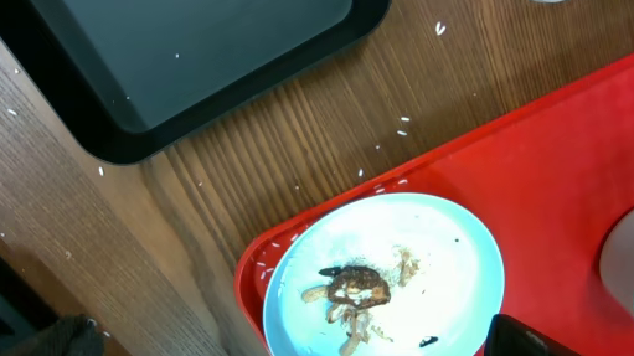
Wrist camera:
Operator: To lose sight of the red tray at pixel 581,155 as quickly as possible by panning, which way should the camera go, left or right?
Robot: Left.
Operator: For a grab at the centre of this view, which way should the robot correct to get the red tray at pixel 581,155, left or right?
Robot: Right.
